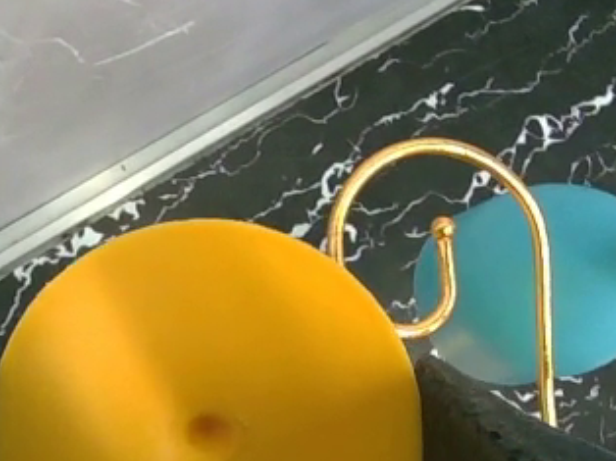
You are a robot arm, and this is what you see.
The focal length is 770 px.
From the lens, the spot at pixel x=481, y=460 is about 11 cm away.
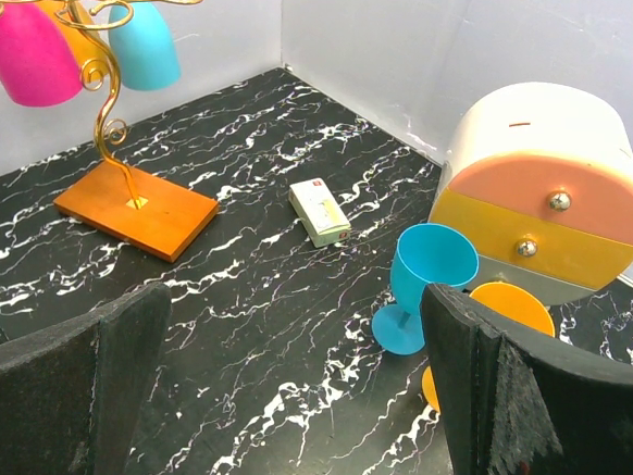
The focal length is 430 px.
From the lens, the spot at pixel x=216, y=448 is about 45 cm away.
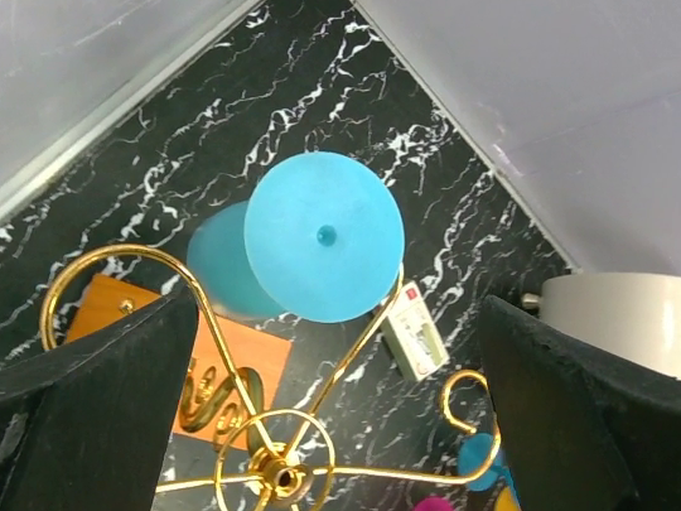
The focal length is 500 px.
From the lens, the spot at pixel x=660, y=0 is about 45 cm away.
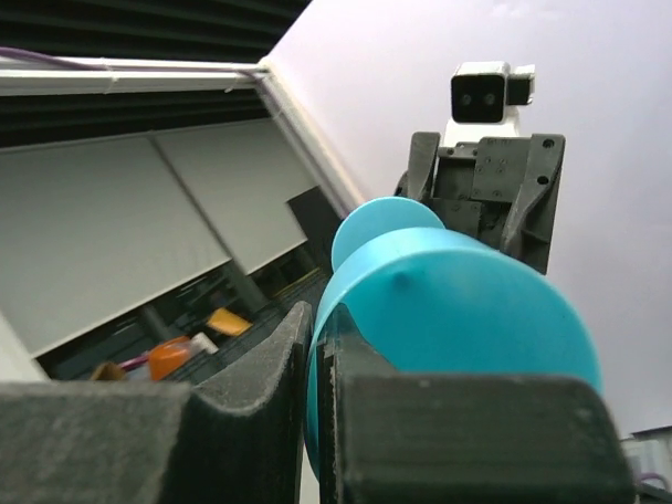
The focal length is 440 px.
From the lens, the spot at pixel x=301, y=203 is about 96 cm away.
